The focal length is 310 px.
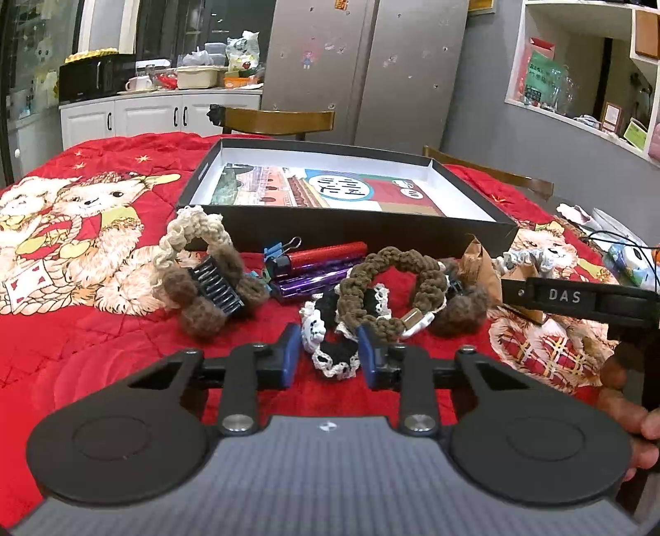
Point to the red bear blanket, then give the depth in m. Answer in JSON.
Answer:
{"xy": [95, 329], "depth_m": 0.149}

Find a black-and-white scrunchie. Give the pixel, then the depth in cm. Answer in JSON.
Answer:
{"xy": [330, 329], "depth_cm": 17.4}

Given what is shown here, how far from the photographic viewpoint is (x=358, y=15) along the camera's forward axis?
41.89 inches

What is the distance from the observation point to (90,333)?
0.477ft

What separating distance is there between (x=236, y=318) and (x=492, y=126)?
56.52 inches

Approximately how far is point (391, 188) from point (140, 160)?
38.3 cm

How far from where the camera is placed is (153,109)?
141.7 cm

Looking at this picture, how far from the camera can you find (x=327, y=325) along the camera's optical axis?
0.565 ft

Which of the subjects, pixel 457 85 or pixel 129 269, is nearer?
pixel 129 269

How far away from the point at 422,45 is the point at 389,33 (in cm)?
17.7

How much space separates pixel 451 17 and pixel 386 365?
5.573ft

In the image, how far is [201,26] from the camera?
154.3cm

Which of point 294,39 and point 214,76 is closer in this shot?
point 294,39

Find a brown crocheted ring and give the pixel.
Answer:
(392,280)

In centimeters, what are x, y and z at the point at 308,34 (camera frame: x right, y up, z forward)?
(-9.4, 98.7, 108.9)

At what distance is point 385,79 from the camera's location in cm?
125.9

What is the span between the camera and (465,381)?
0.079 m

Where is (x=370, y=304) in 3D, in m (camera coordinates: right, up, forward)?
(0.025, -0.027, 0.188)

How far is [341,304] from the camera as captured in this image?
17.3 cm

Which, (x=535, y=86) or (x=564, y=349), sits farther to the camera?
(x=535, y=86)

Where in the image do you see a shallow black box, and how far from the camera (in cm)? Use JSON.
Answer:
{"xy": [355, 228], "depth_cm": 24.5}
